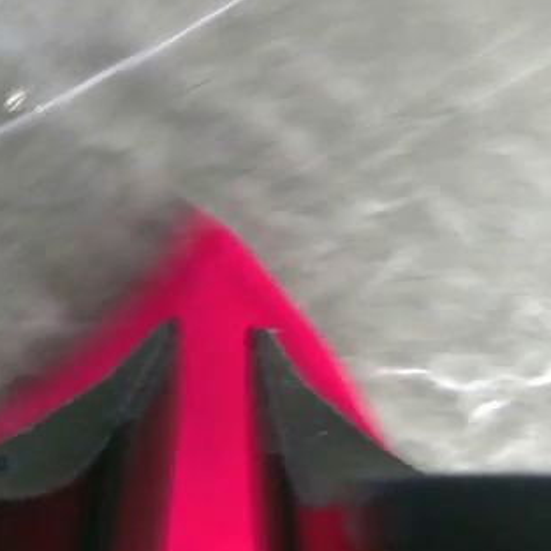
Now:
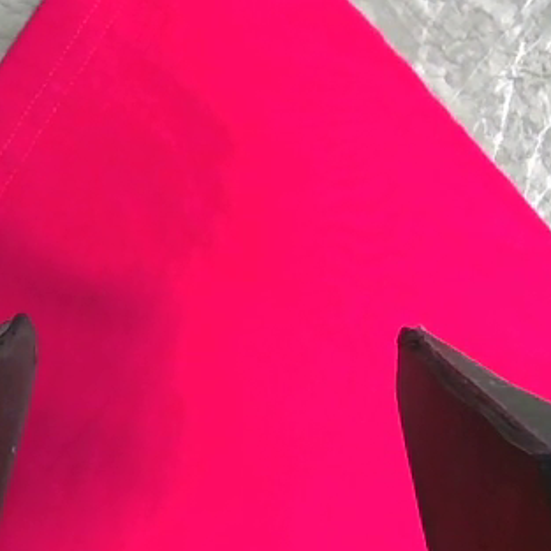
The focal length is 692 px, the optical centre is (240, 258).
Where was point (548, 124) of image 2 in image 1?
hidden
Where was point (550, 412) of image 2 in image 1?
on the gripper
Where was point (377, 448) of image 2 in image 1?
out of view
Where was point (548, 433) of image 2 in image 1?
on the gripper
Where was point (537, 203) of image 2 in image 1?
out of view
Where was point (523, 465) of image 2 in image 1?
on the gripper
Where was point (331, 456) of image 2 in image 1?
out of view
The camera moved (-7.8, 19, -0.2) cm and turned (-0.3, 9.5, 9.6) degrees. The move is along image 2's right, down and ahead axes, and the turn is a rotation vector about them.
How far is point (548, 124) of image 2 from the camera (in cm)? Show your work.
Same point in image 1: hidden, so can't triangulate
Depth by eye ≈ 36.7 cm
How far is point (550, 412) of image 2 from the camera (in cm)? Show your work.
Same point in image 1: it moves with the camera, so can't triangulate
Depth by eye ≈ 9.5 cm
